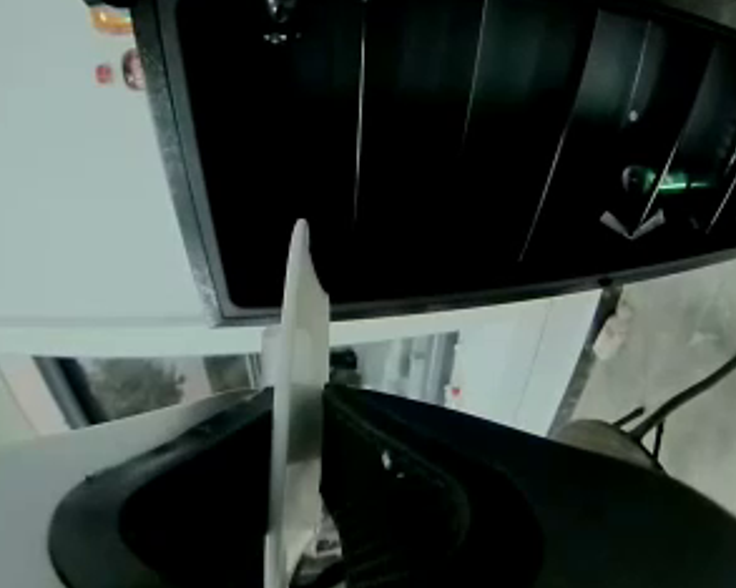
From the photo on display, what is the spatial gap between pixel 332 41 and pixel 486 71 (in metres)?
0.315

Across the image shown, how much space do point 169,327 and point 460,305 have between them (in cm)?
65.6

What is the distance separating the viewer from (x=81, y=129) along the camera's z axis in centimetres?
45.0

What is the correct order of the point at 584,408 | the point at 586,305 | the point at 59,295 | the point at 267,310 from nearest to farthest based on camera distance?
the point at 267,310, the point at 59,295, the point at 586,305, the point at 584,408

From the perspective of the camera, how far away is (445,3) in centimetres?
41.0

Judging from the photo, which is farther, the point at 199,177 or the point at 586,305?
the point at 586,305

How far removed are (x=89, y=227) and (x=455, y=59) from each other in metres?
0.694

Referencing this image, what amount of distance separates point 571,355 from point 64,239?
135.5cm

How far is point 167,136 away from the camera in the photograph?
241 mm

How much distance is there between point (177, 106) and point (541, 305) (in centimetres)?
98.8

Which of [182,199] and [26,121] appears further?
[26,121]

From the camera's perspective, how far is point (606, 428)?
68.6 cm

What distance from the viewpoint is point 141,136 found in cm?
48.4

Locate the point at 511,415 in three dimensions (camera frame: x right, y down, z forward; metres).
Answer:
(0.465, 0.402, 1.243)

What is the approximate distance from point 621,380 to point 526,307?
449mm

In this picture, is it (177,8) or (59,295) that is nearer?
(177,8)

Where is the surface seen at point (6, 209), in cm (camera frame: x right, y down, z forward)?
(-68.2, -12.7, 51.6)

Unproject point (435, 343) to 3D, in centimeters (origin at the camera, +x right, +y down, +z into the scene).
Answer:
(25.1, 18.3, 144.3)

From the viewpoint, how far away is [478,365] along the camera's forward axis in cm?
125.9

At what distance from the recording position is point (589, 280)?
47.3cm

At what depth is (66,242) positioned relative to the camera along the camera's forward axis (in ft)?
1.956

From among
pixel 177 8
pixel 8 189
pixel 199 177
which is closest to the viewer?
pixel 177 8

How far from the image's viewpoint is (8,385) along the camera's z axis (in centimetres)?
106.7
